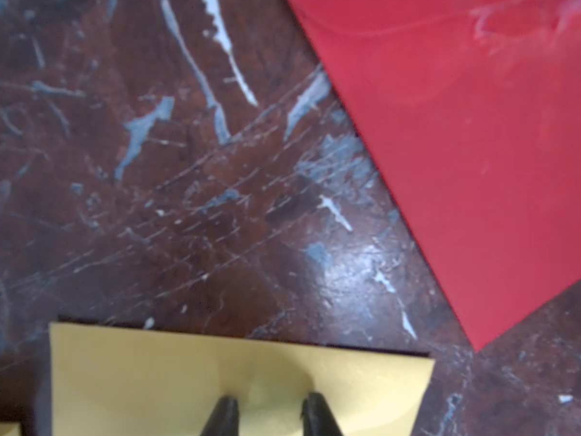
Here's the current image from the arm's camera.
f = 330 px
Looking at the image, the yellow envelope @ 139,384 is positioned relative to the red envelope @ 531,66 in this vertical direction: down.
Measured against the red envelope @ 531,66, the yellow envelope @ 139,384 falls to the left in the image.
